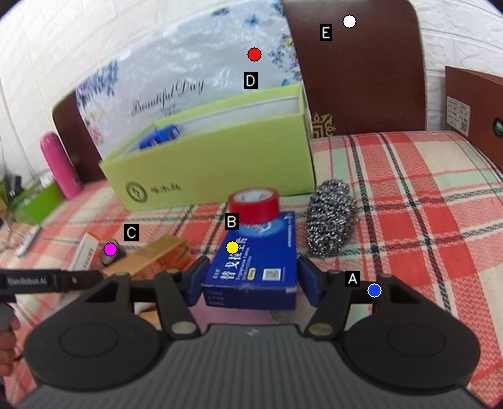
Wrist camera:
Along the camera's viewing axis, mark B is 13.9 cm out.
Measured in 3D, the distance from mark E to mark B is 34.6 cm.
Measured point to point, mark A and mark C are 26.4 cm apart.
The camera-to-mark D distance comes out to 30.5 cm.
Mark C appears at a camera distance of 23.3 cm.
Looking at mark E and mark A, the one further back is mark E.
